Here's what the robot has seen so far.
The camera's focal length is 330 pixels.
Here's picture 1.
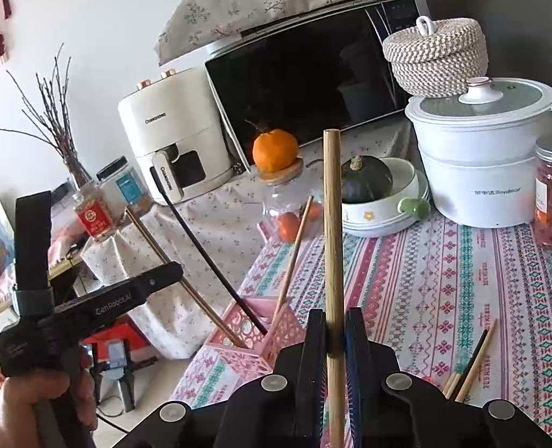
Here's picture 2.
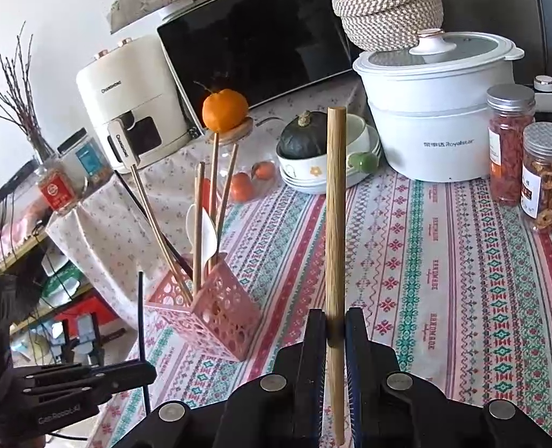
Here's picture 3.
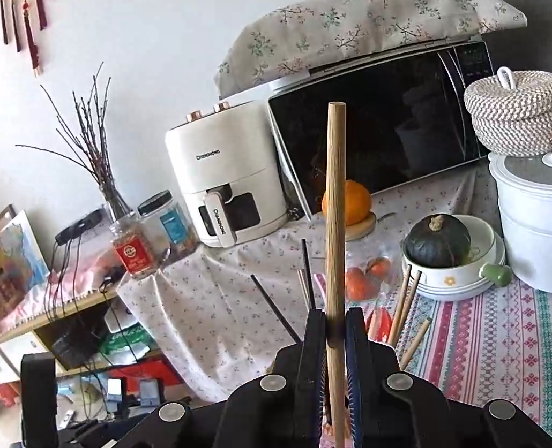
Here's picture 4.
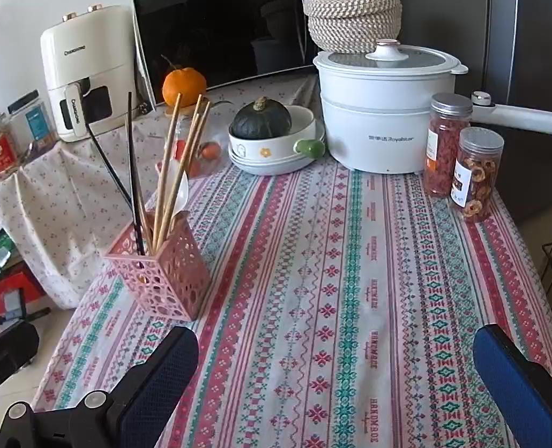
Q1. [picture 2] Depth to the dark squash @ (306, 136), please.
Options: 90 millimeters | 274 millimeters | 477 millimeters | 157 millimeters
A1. 477 millimeters

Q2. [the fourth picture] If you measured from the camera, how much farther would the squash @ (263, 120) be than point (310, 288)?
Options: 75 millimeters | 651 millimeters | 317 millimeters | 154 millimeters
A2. 154 millimeters

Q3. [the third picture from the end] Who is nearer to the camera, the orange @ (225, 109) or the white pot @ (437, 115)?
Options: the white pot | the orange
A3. the white pot

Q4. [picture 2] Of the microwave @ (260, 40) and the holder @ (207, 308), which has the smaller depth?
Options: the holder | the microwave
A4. the holder

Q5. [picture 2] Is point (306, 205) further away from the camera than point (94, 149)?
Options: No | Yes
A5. No

